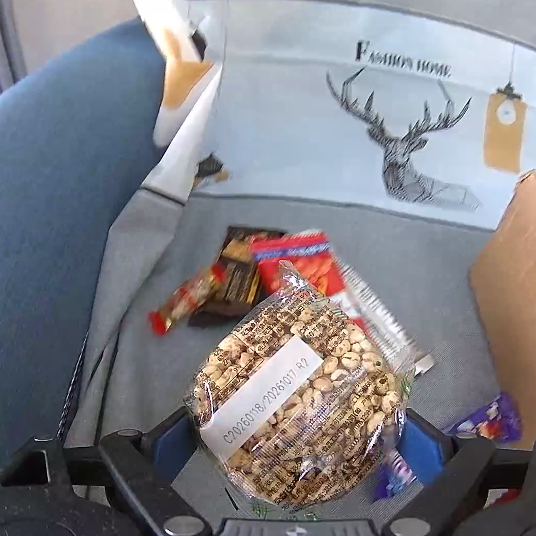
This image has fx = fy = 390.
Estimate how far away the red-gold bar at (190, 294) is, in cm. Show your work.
Physical size ≈ 7.2 cm
Endpoints: (152, 326), (223, 269)
Size in the image = √((223 - 152)² + (326 - 269)²) = 91 px
Depth = focal length · physical size / size in the image = 390 · 7.2 / 91 = 30.9 cm
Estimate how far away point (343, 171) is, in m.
0.422
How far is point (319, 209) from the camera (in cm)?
37.5
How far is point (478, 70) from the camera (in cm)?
38.9
